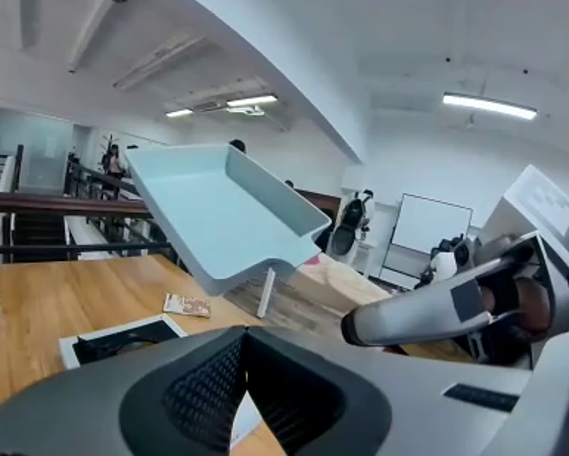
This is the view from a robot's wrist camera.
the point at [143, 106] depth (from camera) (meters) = 4.71
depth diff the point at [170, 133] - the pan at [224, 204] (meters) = 5.23
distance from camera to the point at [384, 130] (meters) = 3.87
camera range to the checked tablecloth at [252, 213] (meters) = not in this picture
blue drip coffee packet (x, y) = no blue drip coffee packet in this image
